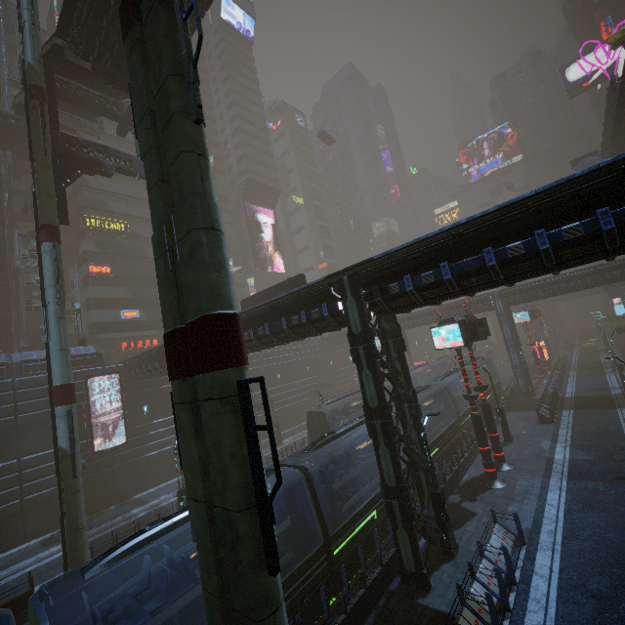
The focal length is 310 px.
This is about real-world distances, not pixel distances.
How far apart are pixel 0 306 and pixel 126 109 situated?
29588 millimetres

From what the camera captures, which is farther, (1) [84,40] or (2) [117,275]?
(2) [117,275]

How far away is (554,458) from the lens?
63.0 ft

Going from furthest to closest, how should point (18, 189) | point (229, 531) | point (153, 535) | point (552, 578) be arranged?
point (18, 189), point (552, 578), point (153, 535), point (229, 531)

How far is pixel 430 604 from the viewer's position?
10.7m

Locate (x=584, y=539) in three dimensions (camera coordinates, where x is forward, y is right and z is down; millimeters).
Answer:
(12188, 10607, 8855)

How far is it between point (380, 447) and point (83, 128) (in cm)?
3891

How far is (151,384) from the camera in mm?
31359

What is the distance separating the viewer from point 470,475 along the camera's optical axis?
759 inches

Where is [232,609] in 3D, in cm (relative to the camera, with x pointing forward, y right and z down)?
(626, -159, 595)

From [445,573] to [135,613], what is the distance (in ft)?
34.8

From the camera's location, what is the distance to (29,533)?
23.0 meters

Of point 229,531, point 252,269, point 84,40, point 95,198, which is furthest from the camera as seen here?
point 252,269

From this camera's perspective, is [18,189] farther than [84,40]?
Yes

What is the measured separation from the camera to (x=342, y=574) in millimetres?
11594

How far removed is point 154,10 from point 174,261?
577 cm

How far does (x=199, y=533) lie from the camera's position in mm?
6465

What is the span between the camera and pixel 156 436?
30547mm

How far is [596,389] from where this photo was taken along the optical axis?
3206 centimetres

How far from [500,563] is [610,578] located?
3206 millimetres

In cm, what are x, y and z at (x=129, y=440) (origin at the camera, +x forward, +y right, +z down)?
(2878, -1686, 1183)

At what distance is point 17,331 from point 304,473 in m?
40.3

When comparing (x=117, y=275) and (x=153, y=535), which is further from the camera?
(x=117, y=275)
